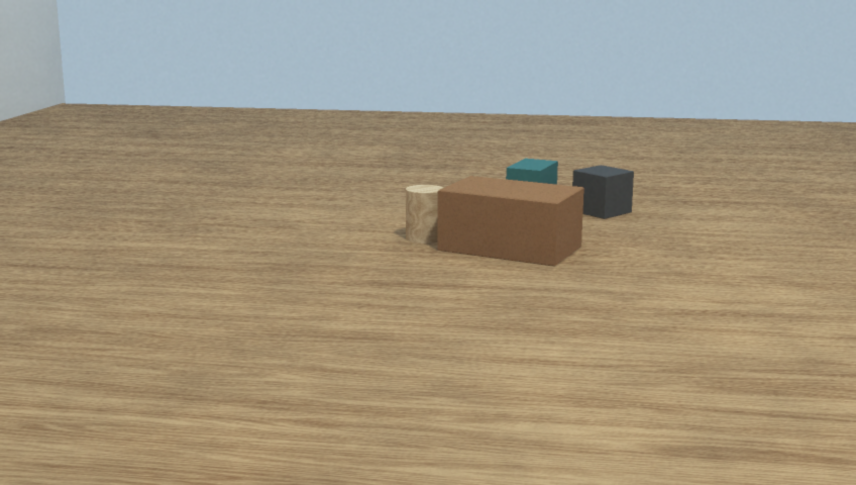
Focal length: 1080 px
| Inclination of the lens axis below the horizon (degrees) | 15 |
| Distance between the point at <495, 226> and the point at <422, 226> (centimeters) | 7 |
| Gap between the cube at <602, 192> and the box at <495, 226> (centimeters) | 9 |
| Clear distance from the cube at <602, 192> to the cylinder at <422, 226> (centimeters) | 14 |
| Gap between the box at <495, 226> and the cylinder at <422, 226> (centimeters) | 1 |
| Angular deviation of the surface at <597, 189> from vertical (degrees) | 0 |
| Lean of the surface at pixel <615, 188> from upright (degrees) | 0 |
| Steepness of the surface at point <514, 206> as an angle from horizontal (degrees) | 90 |
